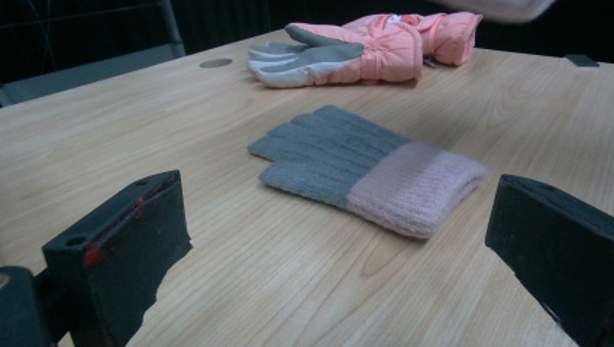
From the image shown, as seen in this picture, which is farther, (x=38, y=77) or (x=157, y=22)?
(x=157, y=22)

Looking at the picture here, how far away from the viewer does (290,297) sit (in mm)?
146

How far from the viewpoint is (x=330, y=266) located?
159 mm

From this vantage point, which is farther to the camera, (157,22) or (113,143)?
(157,22)

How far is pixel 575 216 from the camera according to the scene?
67mm

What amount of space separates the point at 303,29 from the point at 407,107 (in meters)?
0.169

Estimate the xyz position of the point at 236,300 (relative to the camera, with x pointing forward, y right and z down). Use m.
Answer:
(0.147, -0.033, 0.059)

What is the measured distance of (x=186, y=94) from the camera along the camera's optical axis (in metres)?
0.378

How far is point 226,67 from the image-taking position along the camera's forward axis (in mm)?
463

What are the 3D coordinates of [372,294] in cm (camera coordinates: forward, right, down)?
(14.5, 3.0, 5.6)

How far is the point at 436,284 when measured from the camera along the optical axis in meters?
0.147

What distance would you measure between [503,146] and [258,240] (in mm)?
197

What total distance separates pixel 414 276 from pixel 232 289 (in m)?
0.088

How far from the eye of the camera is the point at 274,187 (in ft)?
0.708

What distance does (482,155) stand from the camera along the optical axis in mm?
231

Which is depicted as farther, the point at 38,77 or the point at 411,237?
the point at 38,77

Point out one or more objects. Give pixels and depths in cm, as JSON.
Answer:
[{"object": "grey knit glove", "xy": [367, 168], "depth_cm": 20.2}]

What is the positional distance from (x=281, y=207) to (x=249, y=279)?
5.5cm
